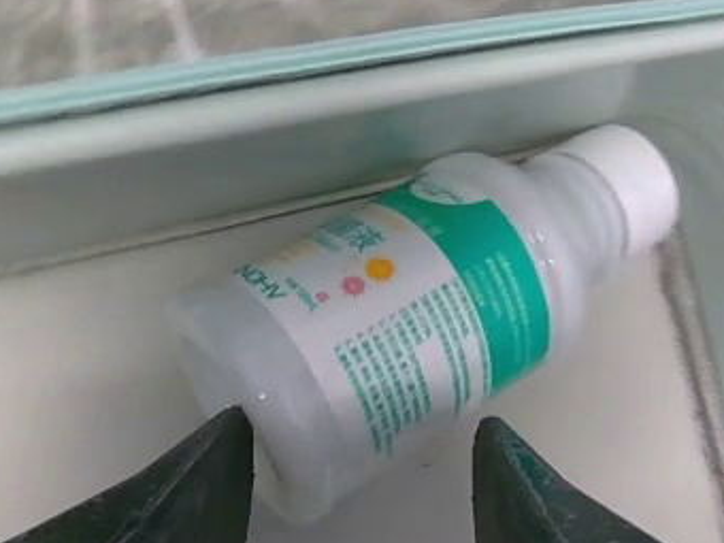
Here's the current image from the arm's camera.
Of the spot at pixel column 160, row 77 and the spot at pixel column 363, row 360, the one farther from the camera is the spot at pixel column 363, row 360.
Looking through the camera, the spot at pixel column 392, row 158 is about 15.2 centimetres away.
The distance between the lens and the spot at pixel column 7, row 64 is 16.8 centimetres.
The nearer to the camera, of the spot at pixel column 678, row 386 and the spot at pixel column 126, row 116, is the spot at pixel column 126, row 116.
